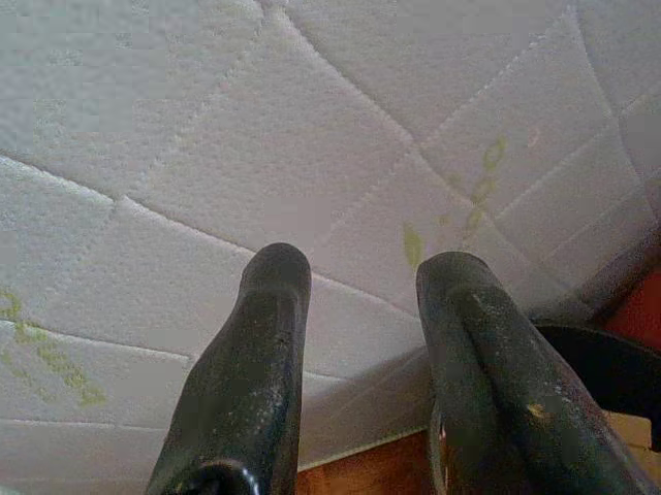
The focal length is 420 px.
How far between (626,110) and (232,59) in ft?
0.835

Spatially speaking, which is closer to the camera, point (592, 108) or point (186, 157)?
point (186, 157)

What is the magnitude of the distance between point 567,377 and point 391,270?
0.260 metres

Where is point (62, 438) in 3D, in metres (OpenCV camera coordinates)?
(-0.231, 0.161, 0.355)

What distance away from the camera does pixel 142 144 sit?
0.188 meters

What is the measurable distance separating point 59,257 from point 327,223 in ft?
0.485

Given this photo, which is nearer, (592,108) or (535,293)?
(592,108)

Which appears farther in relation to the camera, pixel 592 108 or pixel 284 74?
pixel 592 108

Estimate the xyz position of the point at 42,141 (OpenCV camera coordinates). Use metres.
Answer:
(-0.122, -0.046, 0.174)

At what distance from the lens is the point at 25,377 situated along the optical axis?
282 mm

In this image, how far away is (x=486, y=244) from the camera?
13.15 inches

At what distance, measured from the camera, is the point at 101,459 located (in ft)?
1.336

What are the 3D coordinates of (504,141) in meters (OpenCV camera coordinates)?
(0.106, -0.067, 0.257)

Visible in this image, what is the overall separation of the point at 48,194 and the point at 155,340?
135 mm

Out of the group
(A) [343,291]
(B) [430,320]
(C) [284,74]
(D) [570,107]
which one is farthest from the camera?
(A) [343,291]

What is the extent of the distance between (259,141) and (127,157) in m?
0.061

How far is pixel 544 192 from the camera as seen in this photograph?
308mm

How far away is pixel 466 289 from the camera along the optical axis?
0.251ft

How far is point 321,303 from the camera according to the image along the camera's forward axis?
32.1 cm

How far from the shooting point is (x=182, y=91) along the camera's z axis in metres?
0.176

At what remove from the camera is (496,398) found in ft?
0.197

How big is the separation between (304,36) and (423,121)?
8.2cm

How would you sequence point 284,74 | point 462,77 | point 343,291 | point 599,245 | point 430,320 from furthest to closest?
1. point 599,245
2. point 343,291
3. point 462,77
4. point 284,74
5. point 430,320
